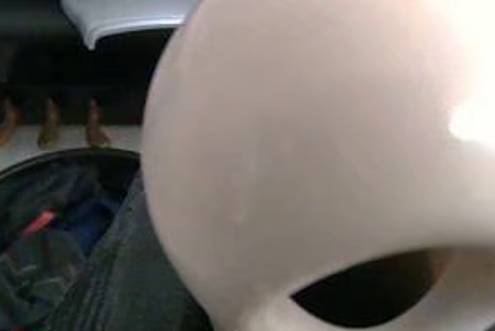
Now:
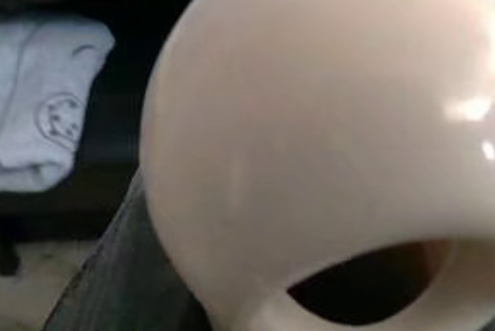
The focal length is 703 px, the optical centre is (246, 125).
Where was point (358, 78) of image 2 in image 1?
moved
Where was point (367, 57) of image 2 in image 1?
moved
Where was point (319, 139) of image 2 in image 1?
moved
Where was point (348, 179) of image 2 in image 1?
moved
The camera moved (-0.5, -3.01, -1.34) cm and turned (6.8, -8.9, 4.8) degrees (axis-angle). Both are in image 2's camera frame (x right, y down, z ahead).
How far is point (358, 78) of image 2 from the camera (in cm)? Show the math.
In image 1: it moved, so can't triangulate
Depth ≈ 5.6 cm
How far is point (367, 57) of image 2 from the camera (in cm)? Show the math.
In image 1: it moved, so can't triangulate
Depth ≈ 5.6 cm
